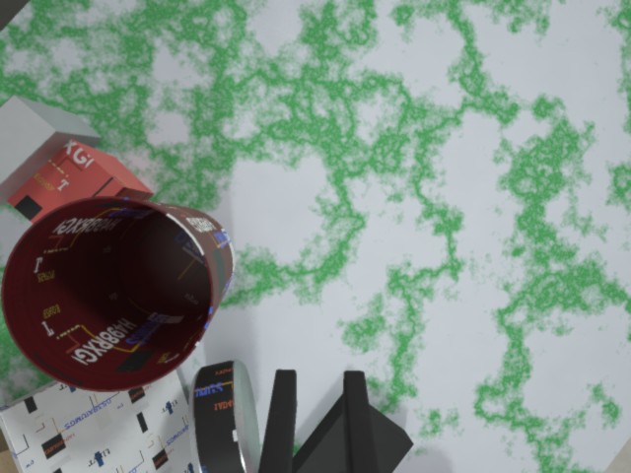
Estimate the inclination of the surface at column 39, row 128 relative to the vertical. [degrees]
75 deg

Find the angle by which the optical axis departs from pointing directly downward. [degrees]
9 deg

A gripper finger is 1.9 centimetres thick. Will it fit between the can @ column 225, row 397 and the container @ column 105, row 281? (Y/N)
Y

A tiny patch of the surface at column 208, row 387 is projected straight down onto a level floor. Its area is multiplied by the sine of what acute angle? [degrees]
28 deg

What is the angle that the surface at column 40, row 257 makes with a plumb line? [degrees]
0 deg

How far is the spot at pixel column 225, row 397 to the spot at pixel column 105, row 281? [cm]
12.2 centimetres

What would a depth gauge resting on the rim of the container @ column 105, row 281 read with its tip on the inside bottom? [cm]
12.7 centimetres

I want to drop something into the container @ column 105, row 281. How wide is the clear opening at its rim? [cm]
9.1 centimetres

